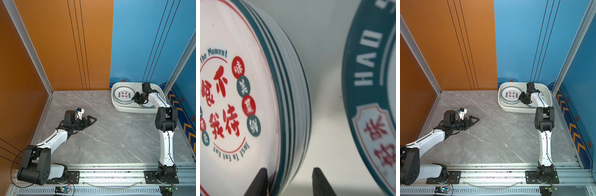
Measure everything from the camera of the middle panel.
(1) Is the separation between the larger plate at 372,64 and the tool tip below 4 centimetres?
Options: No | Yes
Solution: No
